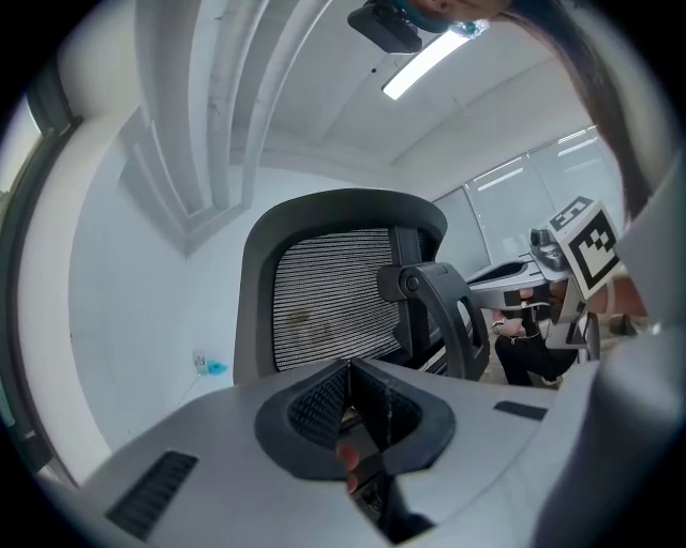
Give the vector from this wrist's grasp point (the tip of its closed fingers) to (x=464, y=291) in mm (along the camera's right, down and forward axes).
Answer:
(102, -37, 18)

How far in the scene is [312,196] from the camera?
107 mm

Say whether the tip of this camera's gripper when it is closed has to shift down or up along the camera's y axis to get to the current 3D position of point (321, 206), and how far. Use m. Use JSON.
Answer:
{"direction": "up", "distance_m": 0.103}

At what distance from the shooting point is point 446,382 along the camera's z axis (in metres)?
0.064

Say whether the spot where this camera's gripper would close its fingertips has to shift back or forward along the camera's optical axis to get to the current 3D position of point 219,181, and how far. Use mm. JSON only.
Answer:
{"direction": "forward", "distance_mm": 638}

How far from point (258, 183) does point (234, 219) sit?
0.429 metres

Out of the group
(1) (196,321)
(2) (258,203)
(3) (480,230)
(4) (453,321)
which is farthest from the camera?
(3) (480,230)

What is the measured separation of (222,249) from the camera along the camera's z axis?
3.272 feet

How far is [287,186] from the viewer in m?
1.377

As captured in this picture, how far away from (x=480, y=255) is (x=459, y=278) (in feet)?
8.261

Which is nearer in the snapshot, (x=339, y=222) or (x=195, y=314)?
(x=339, y=222)

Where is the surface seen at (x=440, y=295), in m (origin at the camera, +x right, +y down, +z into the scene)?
(0.071, 0.016, 0.110)

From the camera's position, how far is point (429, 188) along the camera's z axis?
83.83 inches

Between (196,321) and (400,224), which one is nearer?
(400,224)

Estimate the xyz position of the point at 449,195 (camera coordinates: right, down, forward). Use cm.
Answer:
(158.5, -119.0, 204.8)

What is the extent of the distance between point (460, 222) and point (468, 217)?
0.139 meters

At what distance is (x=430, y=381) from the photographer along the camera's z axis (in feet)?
0.225

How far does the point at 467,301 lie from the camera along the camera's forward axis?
0.415ft

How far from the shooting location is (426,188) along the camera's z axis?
7.091ft

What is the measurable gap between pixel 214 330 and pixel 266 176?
1.361m

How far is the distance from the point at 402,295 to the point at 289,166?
1.838m

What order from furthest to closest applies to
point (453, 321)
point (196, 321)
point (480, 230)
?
point (480, 230), point (196, 321), point (453, 321)

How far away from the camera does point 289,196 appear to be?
1367 millimetres

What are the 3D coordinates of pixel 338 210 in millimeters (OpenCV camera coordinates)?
(-5, -47, 115)

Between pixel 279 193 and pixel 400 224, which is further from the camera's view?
pixel 279 193

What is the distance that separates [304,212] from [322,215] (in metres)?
0.013

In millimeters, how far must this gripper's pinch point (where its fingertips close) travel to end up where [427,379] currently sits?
53
